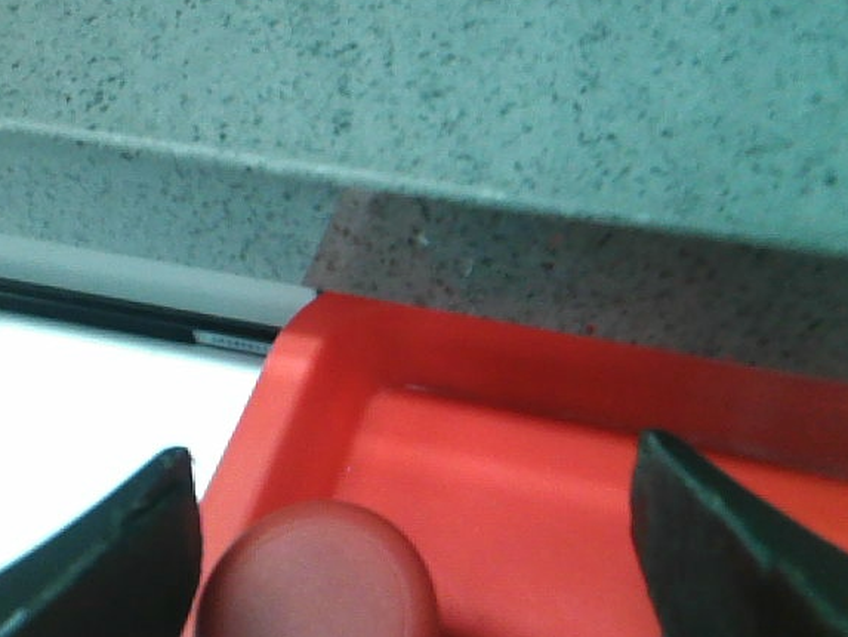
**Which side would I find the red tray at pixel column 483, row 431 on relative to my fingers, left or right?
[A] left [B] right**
B

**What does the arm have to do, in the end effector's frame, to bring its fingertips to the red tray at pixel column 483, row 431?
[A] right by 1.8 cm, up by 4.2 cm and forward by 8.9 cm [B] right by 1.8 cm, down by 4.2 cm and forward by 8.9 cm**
B

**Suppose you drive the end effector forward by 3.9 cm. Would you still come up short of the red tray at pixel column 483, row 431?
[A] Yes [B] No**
A

